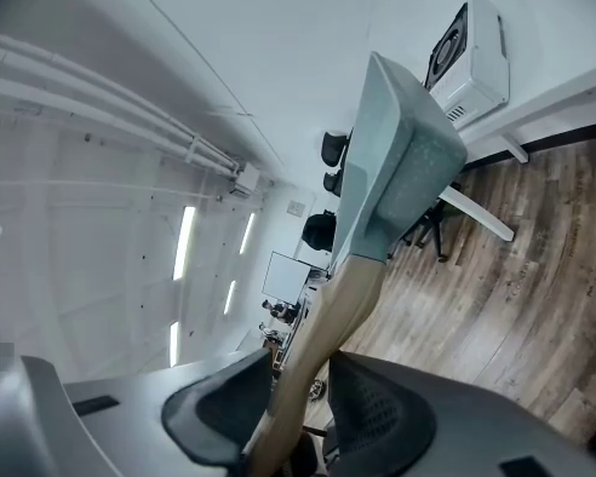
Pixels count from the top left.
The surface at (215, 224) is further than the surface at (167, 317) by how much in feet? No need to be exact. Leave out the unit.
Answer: 4
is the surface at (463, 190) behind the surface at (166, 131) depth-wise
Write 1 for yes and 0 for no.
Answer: 0
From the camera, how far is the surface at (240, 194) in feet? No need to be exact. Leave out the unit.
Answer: 16
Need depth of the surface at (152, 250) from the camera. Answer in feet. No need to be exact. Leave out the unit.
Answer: 10
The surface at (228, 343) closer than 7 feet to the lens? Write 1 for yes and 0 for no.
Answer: 0
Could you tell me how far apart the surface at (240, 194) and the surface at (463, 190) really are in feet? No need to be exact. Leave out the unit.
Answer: 16
